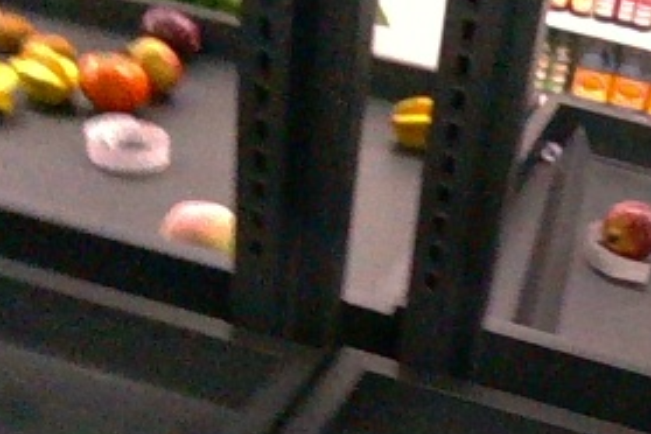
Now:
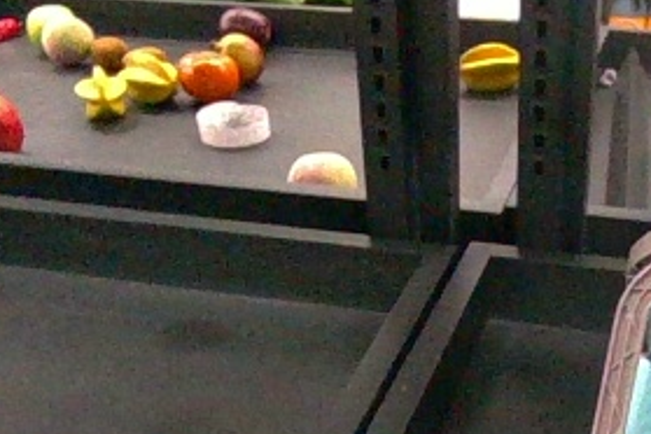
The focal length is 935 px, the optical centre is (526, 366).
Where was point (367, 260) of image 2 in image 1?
[222, 351]
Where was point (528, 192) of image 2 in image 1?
[417, 304]
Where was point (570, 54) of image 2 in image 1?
[481, 166]
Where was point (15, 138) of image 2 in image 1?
out of view
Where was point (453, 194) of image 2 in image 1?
[335, 289]
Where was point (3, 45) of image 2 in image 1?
out of view
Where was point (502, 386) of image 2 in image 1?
out of view
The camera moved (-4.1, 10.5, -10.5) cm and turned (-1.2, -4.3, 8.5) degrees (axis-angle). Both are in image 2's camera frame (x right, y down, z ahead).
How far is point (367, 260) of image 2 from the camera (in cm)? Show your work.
Same point in image 1: (222, 351)
Lens distortion: small
With the camera's turn undone = (222, 351) rotated by (1.2, 4.3, -8.5) degrees = (297, 371)
Shift in y = 371 - 260 = 111 px
Pixels from centre = 371 - 366 = 5 px
Depth = (focal length × move down - pixels from centre × move ahead) / shift = (935 × 10.5 - 5 × (-10.5)) / 111 = (9817.5 - (-52.5)) / 111 = 9870 / 111 = 88.9 cm
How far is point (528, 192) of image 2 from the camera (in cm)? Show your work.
Same point in image 1: (417, 304)
Lens distortion: small
With the camera's turn undone = (417, 304) rotated by (1.2, 4.3, -8.5) degrees = (478, 296)
Shift in y = 296 - 192 = 104 px
Pixels from centre = 296 - 366 = -70 px
Depth = (focal length × move down - pixels from centre × move ahead) / shift = (935 × 10.5 - (-70) × (-10.5)) / 104 = (9817.5 - 735) / 104 = 9082.5 / 104 = 87.3 cm
